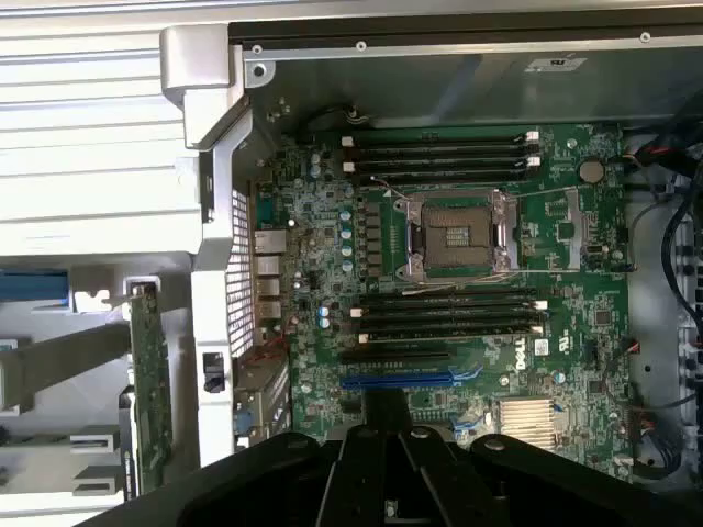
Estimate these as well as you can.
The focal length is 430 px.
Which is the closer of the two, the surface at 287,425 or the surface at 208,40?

The surface at 208,40.

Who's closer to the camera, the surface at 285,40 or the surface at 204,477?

The surface at 204,477.

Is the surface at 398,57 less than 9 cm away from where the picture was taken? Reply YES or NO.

NO.

